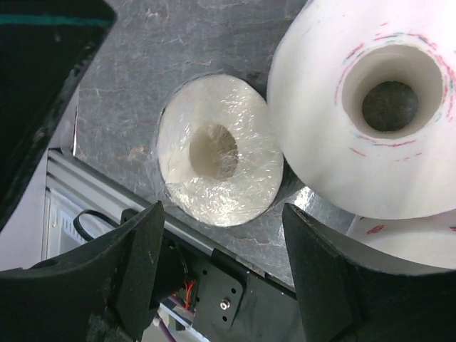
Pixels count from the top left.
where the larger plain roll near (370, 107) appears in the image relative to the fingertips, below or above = above
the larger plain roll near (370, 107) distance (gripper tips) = 155 mm
